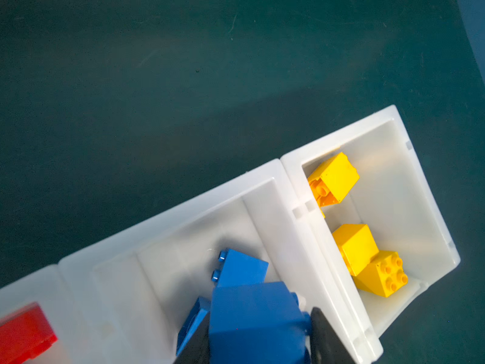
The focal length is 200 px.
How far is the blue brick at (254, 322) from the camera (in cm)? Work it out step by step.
Real size ≈ 3.9 cm
Opposite edges: (210, 322), (310, 322)
Apparent size = 310 − 210 = 100 px
Distance from the camera = focal length × real size / apparent size = 200 × 3.9 / 100 = 7.8 cm
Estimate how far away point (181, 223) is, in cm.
10.7
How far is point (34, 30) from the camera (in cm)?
16.1
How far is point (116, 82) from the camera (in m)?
0.17
